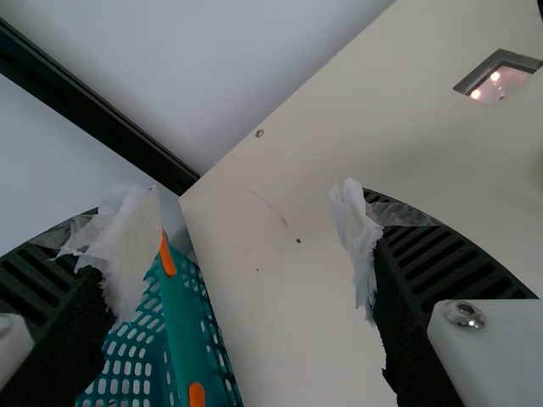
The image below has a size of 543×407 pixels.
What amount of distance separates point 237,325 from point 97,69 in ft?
1.246

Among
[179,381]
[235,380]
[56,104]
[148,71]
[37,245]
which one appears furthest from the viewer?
[148,71]

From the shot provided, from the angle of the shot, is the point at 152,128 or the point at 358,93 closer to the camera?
the point at 358,93

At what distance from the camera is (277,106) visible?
1.900ft

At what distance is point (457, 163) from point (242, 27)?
35.4 cm

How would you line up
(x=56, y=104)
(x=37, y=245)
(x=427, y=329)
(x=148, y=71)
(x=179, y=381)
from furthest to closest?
(x=148, y=71) → (x=56, y=104) → (x=179, y=381) → (x=37, y=245) → (x=427, y=329)

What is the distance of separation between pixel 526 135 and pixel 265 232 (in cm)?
28.2

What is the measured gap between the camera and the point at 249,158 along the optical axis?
499 millimetres

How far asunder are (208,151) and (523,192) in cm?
45.1

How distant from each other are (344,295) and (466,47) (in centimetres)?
31.7

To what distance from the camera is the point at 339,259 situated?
337mm

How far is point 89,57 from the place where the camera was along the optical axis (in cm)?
43.3

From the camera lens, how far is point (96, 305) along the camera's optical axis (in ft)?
0.295

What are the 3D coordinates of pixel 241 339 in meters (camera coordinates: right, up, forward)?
(-0.032, -0.151, 0.351)

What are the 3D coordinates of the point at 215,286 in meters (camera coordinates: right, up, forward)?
(-0.069, -0.108, 0.406)

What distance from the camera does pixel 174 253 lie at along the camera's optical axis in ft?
1.424

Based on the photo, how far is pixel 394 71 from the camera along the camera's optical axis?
0.424 metres

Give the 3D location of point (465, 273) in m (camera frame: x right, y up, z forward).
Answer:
(0.047, -0.018, 0.079)

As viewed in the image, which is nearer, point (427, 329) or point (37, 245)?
point (427, 329)

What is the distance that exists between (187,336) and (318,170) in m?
0.238

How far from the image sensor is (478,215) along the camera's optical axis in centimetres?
28.6

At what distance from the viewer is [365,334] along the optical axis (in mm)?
287
